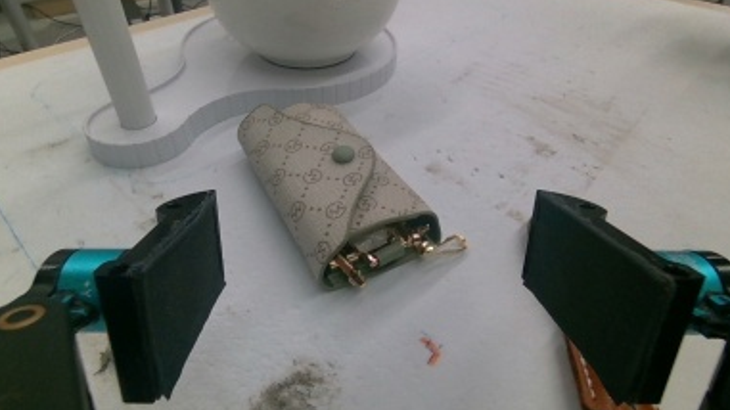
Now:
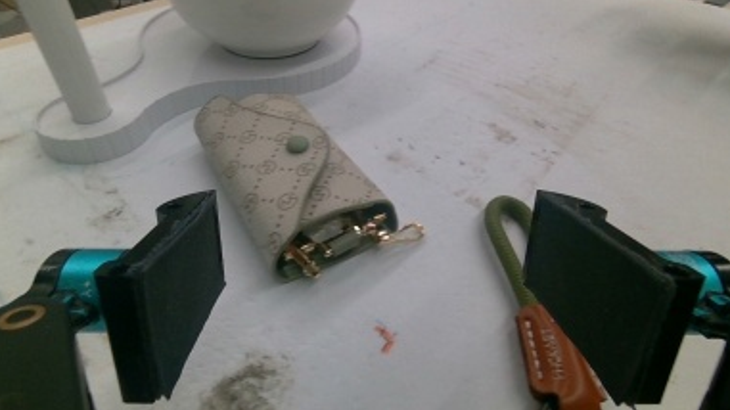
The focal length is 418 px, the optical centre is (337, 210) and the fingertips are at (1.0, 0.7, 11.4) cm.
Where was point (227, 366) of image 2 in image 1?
[274, 372]
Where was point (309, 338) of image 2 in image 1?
[355, 347]
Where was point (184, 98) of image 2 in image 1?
[226, 106]
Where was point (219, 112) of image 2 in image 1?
[264, 120]
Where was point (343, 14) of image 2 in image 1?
[382, 26]
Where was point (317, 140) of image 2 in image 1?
[362, 151]
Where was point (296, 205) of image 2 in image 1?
[344, 215]
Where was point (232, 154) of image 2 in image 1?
[278, 162]
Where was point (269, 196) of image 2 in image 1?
[316, 205]
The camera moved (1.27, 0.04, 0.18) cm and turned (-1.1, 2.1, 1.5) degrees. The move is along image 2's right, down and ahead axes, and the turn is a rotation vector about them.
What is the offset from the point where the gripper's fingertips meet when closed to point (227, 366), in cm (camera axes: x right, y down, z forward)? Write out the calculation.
Match in image 1: (274, 372)
Lens distortion: small
Without the rotation = (274, 372) rotated by (1.1, -2.1, -1.5) degrees = (263, 366)
Parallax in x = 263 − 227 = 36 px
Pixels from centre = 263 − 337 = -74 px
Depth = (focal length × move right − pixels from centre × move ahead) / parallax = (418 × 1.27 − (-74) × 0.18) / 36 = (530.86 − (-13.32)) / 36 = 544.18 / 36 = 15.1 cm
Right of the camera = (x − centre x) × depth / focal length = (227 − 337) × 15.1 / 418 = -4.0 cm
Down from the camera = (y − centre y) × depth / focal length = (366 − 210) × 15.1 / 418 = 5.6 cm
From the fingertips = (right, down, depth) − fingertips = (-4.0, 5.6, 15.1) − (1.0, 0.7, 11.4) = (-5.0, 4.9, 3.7) cm
Would closing now pinch that exact spot? no
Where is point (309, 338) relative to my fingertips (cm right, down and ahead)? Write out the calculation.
Match in image 1: (355, 347)
Lens distortion: small
Without the rotation = (355, 347) rotated by (1.1, -2.1, -1.5) degrees = (343, 338)
Parallax in x = 343 − 309 = 34 px
Pixels from centre = 343 − 337 = 6 px
Depth = (focal length × move right − pixels from centre × move ahead) / parallax = (418 × 1.27 − 6 × 0.18) / 34 = (530.86 − 1.08) / 34 = 529.78 / 34 = 15.6 cm
Right of the camera = (x − centre x) × depth / focal length = (309 − 337) × 15.6 / 418 = -1.0 cm
Down from the camera = (y − centre y) × depth / focal length = (338 − 210) × 15.6 / 418 = 4.8 cm
From the fingertips = (right, down, depth) − fingertips = (-1.0, 4.8, 15.6) − (1.0, 0.7, 11.4) = (-2.0, 4.1, 4.2) cm
Would closing now pinch that exact spot? no
